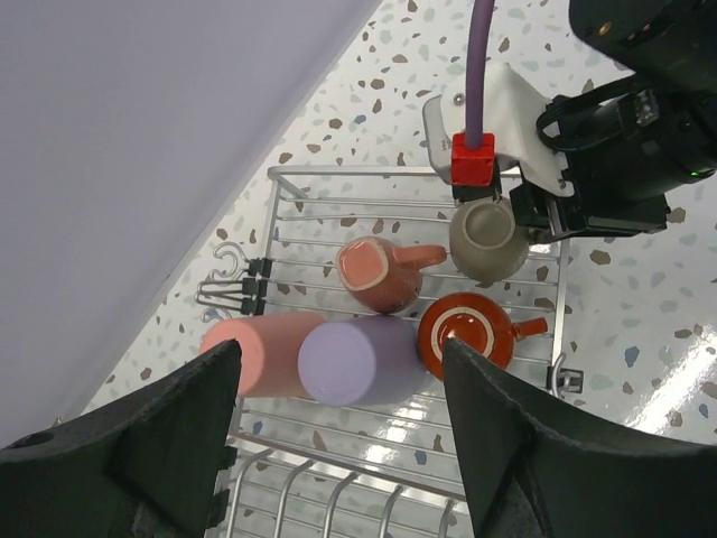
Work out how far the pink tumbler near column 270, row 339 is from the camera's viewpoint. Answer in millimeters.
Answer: 341 mm
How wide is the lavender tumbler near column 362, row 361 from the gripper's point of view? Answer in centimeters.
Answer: 6.0 cm
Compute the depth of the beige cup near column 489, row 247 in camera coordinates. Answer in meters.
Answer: 0.334 m
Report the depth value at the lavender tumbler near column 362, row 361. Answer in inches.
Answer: 11.9 in
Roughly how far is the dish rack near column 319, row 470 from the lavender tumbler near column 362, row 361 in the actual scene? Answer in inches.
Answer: 2.9 in
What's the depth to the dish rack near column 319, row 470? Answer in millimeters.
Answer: 265 mm
